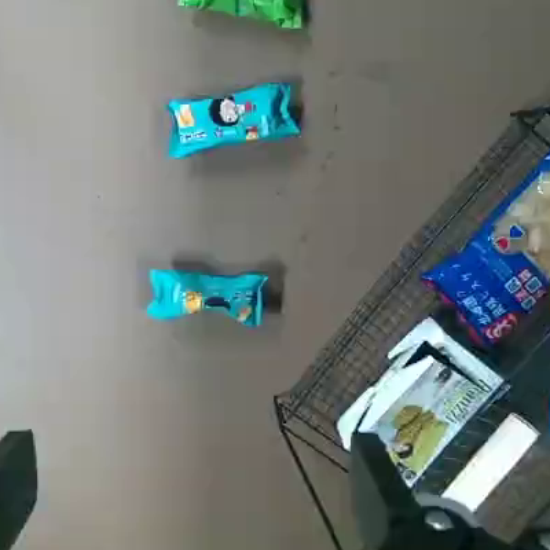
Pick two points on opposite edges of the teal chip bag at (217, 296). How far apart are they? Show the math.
Physical size ≈ 11.1 cm
Edges: (153, 292), (261, 300)
Size in the image = √((261 - 153)² + (300 - 292)²) = 108 px
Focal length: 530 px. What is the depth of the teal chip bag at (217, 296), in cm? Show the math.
Depth = focal length · physical size / size in the image = 530 · 11.1 / 108 = 54.5 cm
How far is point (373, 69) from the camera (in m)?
0.540
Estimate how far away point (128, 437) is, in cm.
60.8
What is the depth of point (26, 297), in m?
0.585
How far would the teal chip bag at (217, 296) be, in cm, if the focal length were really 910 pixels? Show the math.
Depth = focal length · physical size / size in the image = 910 · 11.1 / 108 = 93.5 cm
